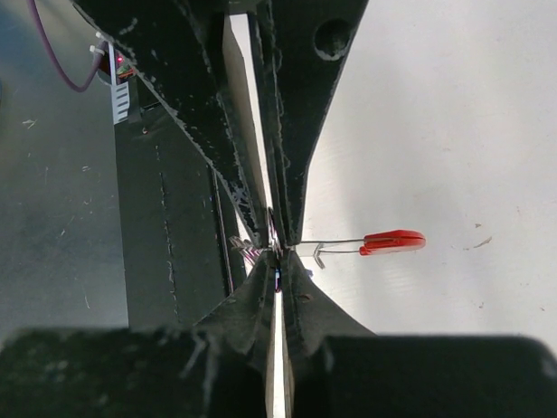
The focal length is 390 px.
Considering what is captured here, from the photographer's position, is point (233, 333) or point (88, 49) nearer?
point (233, 333)

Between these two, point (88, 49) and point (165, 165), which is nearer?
point (165, 165)

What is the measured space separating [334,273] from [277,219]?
10.90 inches

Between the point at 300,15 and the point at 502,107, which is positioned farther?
the point at 502,107

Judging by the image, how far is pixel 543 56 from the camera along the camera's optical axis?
36.5 centimetres

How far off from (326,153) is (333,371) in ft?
1.299

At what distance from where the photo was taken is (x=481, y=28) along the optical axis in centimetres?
38.9

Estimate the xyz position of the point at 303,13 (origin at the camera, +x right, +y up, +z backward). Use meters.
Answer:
(0.005, 0.037, -0.074)

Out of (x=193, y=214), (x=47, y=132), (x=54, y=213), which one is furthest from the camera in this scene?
(x=47, y=132)

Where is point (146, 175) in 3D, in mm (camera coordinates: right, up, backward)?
(-164, 41, -489)

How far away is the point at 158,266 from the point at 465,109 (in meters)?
0.371

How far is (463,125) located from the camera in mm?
377

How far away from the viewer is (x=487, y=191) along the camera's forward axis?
0.359 m

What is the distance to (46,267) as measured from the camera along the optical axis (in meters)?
0.520

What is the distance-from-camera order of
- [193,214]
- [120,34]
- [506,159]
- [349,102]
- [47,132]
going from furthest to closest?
[47,132]
[193,214]
[349,102]
[506,159]
[120,34]

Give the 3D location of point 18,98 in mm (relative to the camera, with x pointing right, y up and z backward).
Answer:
(-401, 171, -603)

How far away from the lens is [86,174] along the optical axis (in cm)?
52.6

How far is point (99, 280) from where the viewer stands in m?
0.486

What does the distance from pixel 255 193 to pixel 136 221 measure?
40.2cm

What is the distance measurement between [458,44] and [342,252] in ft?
0.795

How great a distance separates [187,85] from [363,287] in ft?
1.078

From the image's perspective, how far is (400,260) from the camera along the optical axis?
14.67 inches

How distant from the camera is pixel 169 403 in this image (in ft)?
0.097
